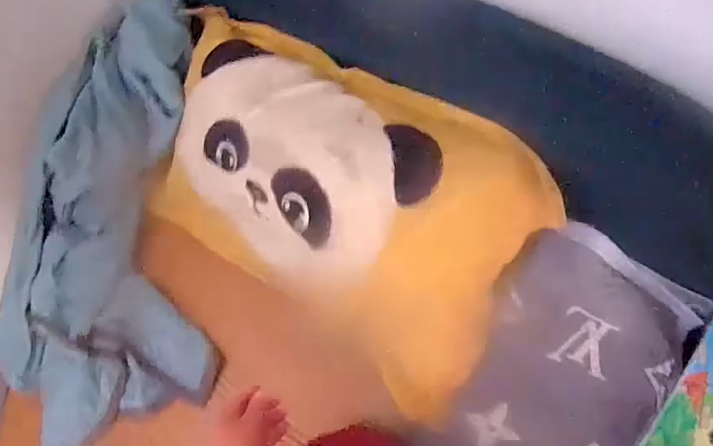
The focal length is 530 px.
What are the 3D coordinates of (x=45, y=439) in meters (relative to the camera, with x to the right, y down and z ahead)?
(-0.752, 0.445, 0.991)

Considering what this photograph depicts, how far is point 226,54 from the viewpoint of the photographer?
0.859m

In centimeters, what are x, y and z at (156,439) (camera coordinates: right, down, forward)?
(-40.5, 39.5, 90.7)

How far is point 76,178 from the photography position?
3.115ft

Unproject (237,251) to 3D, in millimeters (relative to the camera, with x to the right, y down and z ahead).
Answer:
(-198, 42, 859)

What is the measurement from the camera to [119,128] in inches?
36.08

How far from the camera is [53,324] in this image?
3.262 feet

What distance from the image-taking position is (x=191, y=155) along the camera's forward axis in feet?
2.883

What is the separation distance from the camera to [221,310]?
893 mm

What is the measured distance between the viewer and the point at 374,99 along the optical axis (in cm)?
76.0

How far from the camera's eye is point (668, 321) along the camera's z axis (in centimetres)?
70.0

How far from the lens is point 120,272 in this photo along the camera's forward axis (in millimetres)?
949
